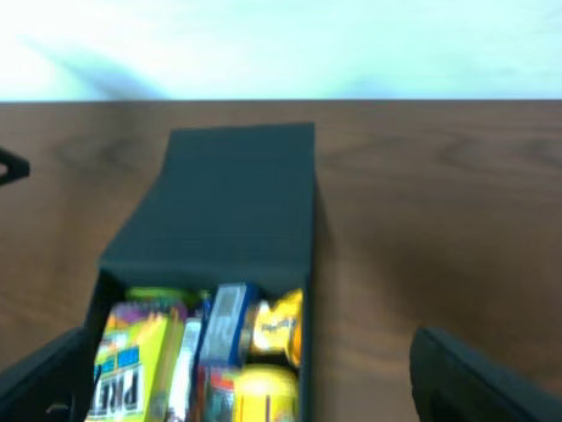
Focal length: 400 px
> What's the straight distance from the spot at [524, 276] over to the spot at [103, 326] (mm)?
About 400 mm.
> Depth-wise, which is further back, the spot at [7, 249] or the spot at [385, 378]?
The spot at [7, 249] sits farther back.
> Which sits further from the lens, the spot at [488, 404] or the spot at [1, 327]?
The farther one is the spot at [1, 327].
